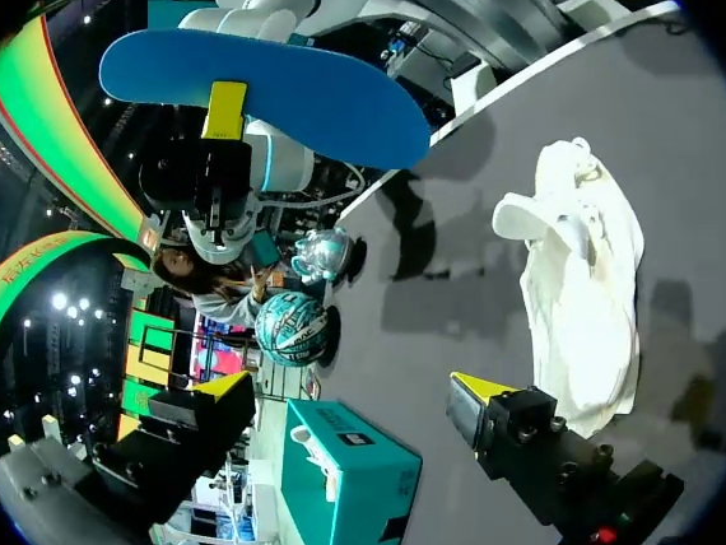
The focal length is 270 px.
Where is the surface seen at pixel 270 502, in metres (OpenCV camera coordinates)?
(-1.695, 4.167, 3.349)

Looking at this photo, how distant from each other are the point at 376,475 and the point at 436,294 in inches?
11.90

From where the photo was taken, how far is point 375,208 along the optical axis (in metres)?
0.745

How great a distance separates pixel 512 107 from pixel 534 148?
4.26 inches

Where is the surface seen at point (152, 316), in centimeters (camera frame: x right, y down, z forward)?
(-514.1, 102.4, 503.5)

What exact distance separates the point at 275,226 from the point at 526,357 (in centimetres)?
233.9

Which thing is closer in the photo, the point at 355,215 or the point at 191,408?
the point at 191,408

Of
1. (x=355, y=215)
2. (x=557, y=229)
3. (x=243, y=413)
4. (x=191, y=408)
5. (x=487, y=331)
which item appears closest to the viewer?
(x=191, y=408)

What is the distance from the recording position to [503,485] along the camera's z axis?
0.692 feet

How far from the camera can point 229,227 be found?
0.917 feet

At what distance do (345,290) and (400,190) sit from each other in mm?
336

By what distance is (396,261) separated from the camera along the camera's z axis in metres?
0.571

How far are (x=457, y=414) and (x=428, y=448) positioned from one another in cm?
34.0

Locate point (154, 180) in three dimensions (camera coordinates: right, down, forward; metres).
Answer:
(-0.179, -0.081, 0.171)

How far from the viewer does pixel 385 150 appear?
0.205 meters

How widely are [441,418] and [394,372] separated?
0.153m

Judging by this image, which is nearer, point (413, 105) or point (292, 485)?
point (413, 105)

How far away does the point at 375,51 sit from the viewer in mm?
1120

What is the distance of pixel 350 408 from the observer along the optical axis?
1.949ft

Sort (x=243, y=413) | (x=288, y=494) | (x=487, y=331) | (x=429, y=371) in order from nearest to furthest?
(x=243, y=413), (x=487, y=331), (x=429, y=371), (x=288, y=494)

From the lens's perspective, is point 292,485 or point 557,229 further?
point 292,485

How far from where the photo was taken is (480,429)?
7.1 centimetres

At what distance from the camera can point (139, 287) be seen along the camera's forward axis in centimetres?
500.2
